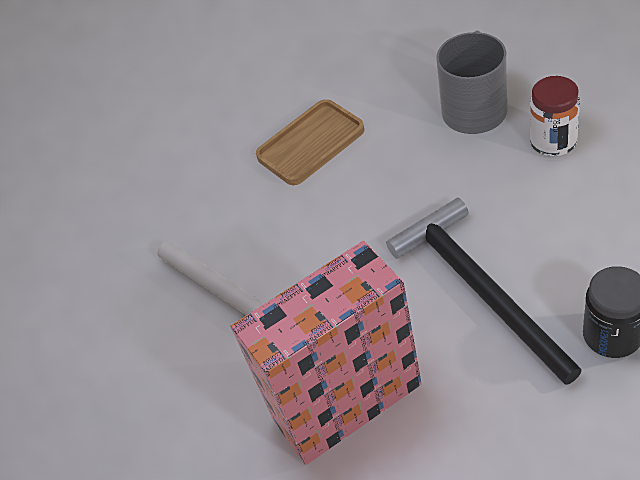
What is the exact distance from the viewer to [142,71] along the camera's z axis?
4.907ft

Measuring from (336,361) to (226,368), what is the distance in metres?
0.237

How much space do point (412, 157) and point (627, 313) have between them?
0.412 metres

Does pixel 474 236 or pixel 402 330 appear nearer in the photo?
pixel 402 330

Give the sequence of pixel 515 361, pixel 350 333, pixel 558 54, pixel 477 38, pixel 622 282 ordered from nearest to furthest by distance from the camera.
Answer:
pixel 350 333, pixel 622 282, pixel 515 361, pixel 477 38, pixel 558 54

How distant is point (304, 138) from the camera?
4.378ft

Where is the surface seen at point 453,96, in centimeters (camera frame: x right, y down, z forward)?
(17.9, -19.2, 124.5)

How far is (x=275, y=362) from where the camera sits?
0.872m

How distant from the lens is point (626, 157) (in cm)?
121.5

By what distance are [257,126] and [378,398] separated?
0.512 m

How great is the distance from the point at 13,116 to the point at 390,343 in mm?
822

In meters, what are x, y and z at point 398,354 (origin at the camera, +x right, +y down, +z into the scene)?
(0.083, 0.122, 0.987)

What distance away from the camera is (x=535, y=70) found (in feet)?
4.405

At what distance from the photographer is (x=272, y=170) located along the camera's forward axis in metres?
1.302

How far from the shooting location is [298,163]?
1.306 m

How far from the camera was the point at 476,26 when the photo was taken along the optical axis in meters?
1.423

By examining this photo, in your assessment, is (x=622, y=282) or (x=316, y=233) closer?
(x=622, y=282)
